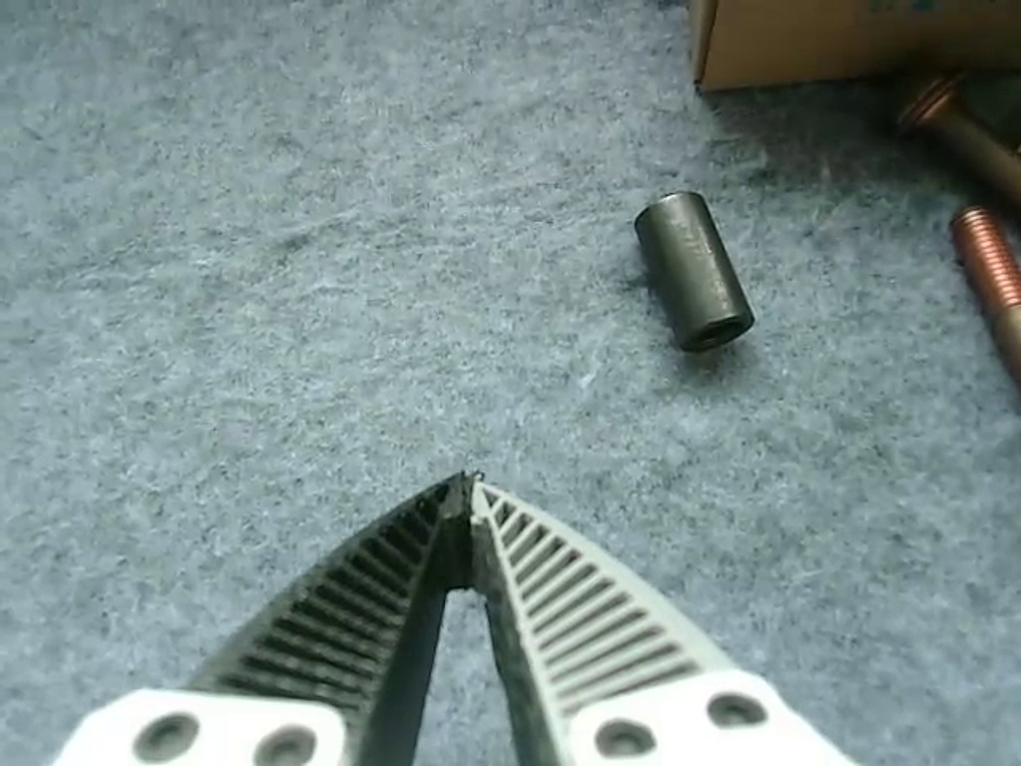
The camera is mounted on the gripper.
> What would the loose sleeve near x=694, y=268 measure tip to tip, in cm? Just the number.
3.7
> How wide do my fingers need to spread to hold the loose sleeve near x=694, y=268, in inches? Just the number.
0.7
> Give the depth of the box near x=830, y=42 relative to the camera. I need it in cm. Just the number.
17.3
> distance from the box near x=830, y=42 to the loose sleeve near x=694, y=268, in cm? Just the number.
6.7
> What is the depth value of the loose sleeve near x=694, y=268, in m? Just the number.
0.163
